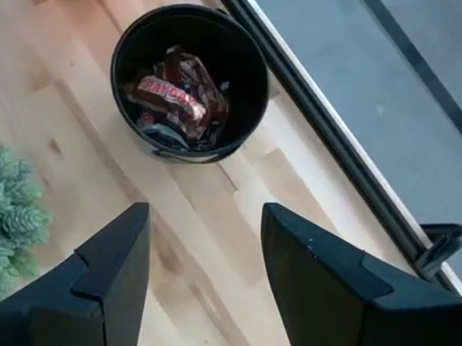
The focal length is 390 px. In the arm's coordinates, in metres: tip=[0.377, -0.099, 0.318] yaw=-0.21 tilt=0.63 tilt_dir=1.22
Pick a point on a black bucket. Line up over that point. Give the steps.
Black bucket: at (189, 25)
Spot straight below the gripper: (158, 252)
Error right in the picture ≈ 0.023 m
Error up in the picture ≈ 0.215 m
Picture right, in the arm's axes = (cos(yaw), sin(yaw)) = (cos(-0.21), sin(-0.21)) = (0.978, -0.208)
Picture up, in the arm's axes = (-sin(yaw), cos(yaw)) = (0.208, 0.978)
Move = error right × picture right + error up × picture up = 0.023 × (0.978, -0.208) + 0.215 × (0.208, 0.978) = (0.067, 0.205) m
Goal = tip + move = (0.377, -0.099) + (0.067, 0.205) = (0.444, 0.106) m
Distance to move = √(0.067² + 0.205²) = 0.216 m
Already lined up (within 0.02 m)? 0.216 ≥ 0.02, so no
